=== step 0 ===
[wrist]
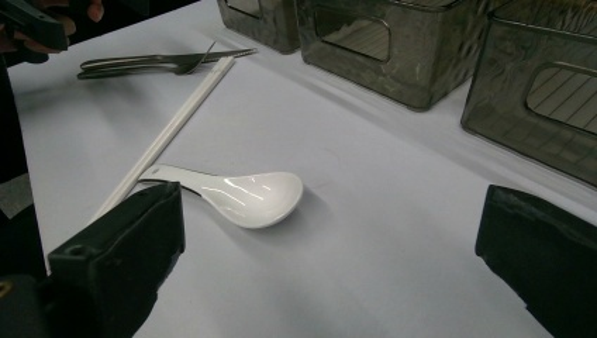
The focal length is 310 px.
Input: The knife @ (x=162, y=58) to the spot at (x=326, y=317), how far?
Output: Just about 35.5 centimeters.
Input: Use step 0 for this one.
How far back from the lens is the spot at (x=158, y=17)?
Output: It's 50.4 centimeters away.
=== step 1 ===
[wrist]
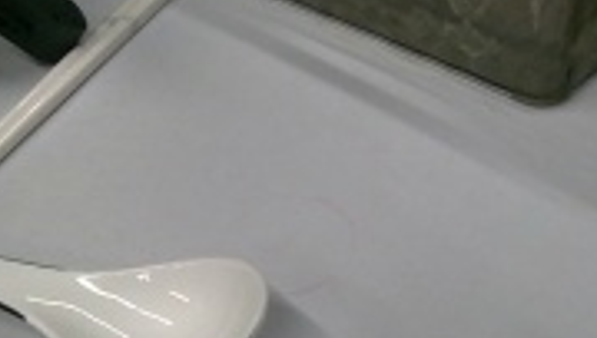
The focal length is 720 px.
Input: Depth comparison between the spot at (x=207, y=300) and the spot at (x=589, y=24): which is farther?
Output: It would be the spot at (x=589, y=24).
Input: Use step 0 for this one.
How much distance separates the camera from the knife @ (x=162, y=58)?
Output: Close to 37.1 centimeters.
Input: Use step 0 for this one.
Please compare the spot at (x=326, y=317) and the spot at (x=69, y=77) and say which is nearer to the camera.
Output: Pretty sure it's the spot at (x=326, y=317).
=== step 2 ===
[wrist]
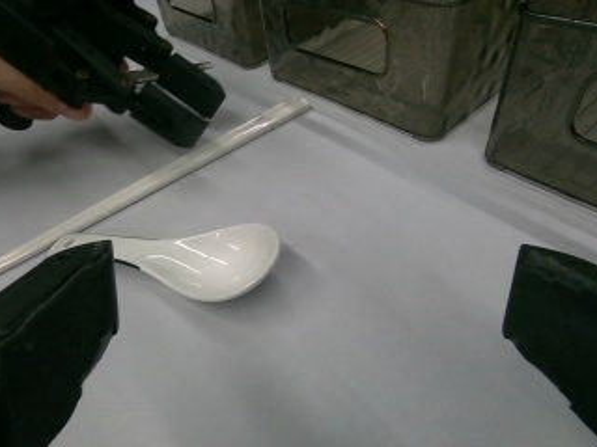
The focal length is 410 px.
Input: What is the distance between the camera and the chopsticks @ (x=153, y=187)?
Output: Close to 24.3 centimeters.
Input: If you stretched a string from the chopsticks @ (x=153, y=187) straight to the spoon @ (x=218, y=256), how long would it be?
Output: The distance is about 8.9 centimeters.
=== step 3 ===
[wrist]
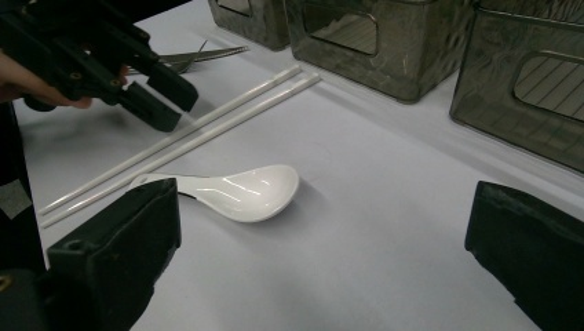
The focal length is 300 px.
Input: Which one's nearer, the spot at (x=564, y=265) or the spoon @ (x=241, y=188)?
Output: The spot at (x=564, y=265) is closest.
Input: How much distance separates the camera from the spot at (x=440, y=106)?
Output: The depth is 22.5 centimeters.
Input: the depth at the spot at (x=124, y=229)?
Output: Roughly 6.1 centimeters from the viewpoint.
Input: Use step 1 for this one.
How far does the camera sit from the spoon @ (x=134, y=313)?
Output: It's 18.0 centimeters away.
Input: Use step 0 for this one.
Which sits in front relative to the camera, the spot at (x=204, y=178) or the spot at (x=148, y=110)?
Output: The spot at (x=204, y=178) is nearer.
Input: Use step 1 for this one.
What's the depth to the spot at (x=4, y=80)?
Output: Looks like 30.3 centimeters.
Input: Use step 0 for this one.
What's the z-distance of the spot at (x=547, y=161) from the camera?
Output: 18.1 centimeters or so.
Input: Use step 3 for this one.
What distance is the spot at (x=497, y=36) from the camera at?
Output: It's roughly 16.3 centimeters from the lens.
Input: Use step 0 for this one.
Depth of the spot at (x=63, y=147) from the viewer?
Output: The camera is 28.2 centimeters from the spot at (x=63, y=147).
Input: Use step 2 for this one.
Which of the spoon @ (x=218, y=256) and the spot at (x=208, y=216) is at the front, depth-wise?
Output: Going with the spoon @ (x=218, y=256).
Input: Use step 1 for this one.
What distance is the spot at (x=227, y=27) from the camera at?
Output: 30.8 centimeters, roughly.
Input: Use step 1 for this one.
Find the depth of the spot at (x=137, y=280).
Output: The camera is 18.6 centimeters from the spot at (x=137, y=280).
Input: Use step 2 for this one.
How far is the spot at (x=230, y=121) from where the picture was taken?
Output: I'd estimate 28.3 centimeters.
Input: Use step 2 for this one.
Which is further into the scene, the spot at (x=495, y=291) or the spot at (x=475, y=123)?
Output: I'd go with the spot at (x=475, y=123).
